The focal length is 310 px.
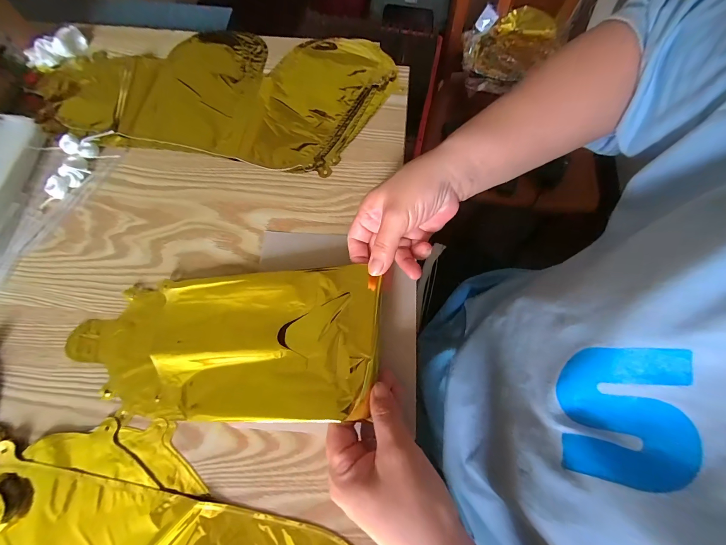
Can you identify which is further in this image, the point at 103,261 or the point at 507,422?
the point at 103,261

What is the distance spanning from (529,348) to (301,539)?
244 millimetres

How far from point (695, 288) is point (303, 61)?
1.497 feet

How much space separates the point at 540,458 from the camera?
0.209 m

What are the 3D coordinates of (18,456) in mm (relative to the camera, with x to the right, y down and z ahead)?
(-300, 160, 271)

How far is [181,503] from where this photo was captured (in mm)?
259

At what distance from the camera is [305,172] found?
362 millimetres

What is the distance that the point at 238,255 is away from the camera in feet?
1.087

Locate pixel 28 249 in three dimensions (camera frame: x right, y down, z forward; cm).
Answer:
(-36.3, -2.5, 33.6)

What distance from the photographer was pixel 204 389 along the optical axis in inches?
10.92

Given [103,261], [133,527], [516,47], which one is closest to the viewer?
[133,527]

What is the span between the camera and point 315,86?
1.313 feet

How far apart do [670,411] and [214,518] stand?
0.323m

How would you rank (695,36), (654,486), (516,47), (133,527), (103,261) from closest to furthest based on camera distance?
(654,486) → (695,36) → (133,527) → (103,261) → (516,47)

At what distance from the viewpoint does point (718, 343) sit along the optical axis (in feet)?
0.477

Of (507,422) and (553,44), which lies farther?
(553,44)

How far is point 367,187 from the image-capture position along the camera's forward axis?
355mm

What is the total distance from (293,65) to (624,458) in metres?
0.499

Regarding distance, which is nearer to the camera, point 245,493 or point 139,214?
point 245,493

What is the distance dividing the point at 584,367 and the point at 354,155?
306 millimetres

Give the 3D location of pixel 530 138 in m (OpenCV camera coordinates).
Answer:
(0.142, -0.113, 0.262)

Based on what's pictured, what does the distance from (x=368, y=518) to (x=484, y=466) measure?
14.3cm

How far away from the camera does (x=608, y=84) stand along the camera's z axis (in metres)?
0.251
